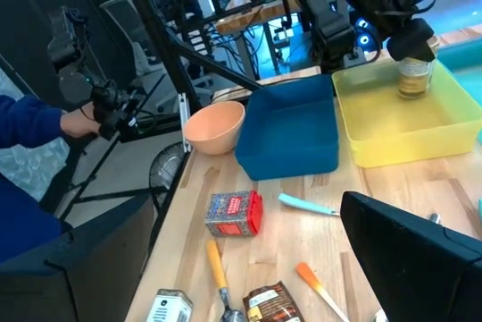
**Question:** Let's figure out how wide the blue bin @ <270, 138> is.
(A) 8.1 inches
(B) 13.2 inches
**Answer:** A

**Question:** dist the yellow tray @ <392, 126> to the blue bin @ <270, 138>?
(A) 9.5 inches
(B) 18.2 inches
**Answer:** A

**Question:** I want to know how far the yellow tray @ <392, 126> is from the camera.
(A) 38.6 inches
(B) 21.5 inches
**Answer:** B

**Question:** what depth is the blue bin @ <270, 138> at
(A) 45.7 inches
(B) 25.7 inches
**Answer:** B

